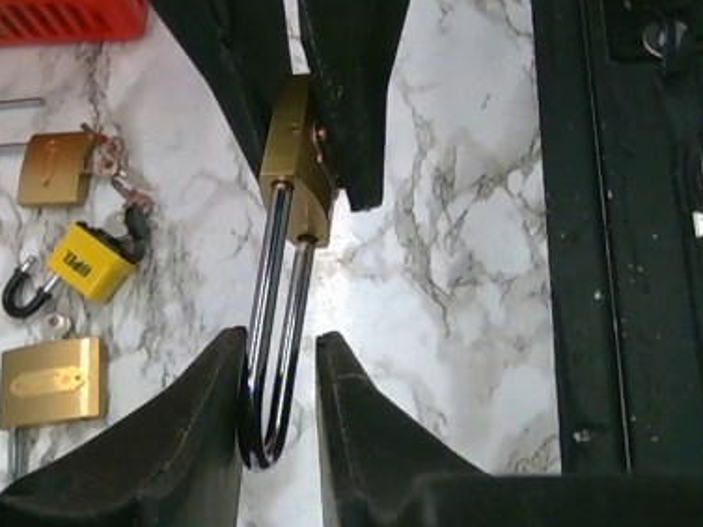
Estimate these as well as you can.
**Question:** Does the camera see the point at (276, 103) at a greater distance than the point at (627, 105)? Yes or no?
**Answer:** No

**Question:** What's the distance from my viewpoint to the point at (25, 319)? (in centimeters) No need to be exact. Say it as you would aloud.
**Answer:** Forty-eight centimetres

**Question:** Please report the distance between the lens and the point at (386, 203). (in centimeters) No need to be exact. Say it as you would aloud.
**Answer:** Forty-eight centimetres

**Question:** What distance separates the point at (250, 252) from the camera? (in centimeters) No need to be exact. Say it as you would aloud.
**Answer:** Forty-seven centimetres

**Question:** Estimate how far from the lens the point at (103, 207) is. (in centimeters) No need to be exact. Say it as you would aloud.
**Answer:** Fifty centimetres

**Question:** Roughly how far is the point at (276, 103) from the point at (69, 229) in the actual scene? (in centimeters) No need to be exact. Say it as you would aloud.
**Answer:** Thirty-five centimetres

